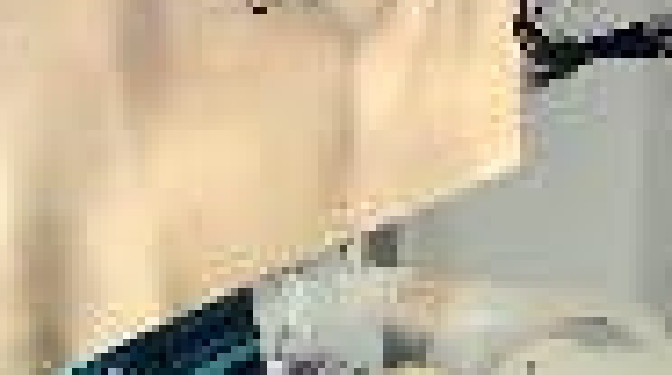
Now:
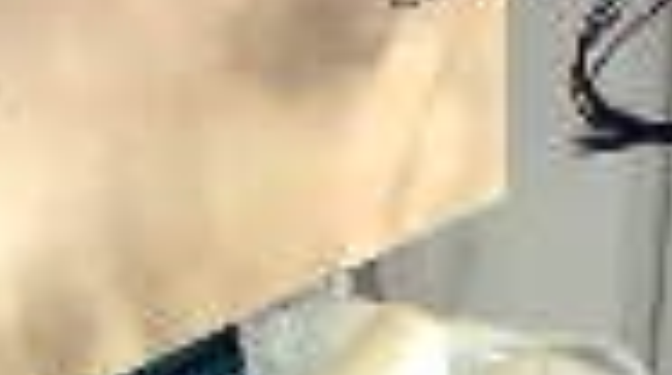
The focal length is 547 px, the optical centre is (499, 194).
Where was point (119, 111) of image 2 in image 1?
[123, 74]
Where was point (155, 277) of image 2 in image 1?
[164, 244]
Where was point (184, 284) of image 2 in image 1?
[193, 251]
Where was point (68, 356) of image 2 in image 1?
[76, 322]
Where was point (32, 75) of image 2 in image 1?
[35, 39]
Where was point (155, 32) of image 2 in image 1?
out of view
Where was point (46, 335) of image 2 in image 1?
[54, 300]
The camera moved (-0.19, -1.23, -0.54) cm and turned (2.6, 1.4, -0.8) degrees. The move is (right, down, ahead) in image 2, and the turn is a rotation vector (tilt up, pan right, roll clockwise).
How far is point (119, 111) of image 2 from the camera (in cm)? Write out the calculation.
Same point in image 1: (123, 74)
Lens distortion: too large to triangulate
Depth by eye ≈ 28.5 cm
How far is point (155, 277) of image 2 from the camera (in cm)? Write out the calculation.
Same point in image 1: (164, 244)
Lens distortion: too large to triangulate
Depth by eye ≈ 31.8 cm
